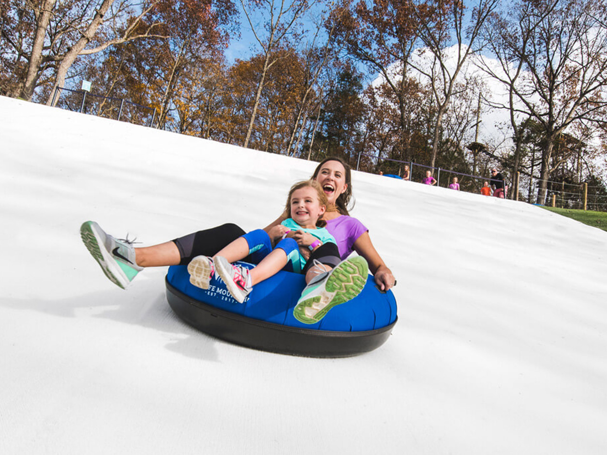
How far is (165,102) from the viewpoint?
17.9m

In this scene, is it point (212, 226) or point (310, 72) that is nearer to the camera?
point (212, 226)

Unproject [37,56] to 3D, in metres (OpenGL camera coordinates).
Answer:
(-8.51, 5.46, -11.61)

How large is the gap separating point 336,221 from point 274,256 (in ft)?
2.22

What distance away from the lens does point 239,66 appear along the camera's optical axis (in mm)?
21929

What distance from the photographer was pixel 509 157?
24.5 meters

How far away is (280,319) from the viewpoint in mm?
1352

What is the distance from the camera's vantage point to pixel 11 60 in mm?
15069

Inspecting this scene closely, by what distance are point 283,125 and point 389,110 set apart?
22.2 ft

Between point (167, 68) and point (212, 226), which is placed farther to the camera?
point (167, 68)

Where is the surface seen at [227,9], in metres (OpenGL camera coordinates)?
(-3.82, 10.84, -18.23)

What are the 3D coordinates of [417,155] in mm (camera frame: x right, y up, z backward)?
(6976, 4364, -22453)

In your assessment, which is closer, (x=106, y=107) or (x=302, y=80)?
(x=106, y=107)

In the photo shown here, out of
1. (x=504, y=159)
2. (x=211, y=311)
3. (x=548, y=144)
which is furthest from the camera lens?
(x=504, y=159)

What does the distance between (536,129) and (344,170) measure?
23.6m

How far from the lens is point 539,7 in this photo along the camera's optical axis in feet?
53.1

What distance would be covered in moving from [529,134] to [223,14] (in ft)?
59.1

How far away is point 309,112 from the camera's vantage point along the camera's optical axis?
71.0 feet

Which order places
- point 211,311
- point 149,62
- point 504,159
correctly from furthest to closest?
point 504,159, point 149,62, point 211,311

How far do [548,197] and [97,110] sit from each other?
18376 millimetres

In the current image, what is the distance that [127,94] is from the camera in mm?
20440

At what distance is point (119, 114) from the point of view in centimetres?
1164

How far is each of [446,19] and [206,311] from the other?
62.8 feet
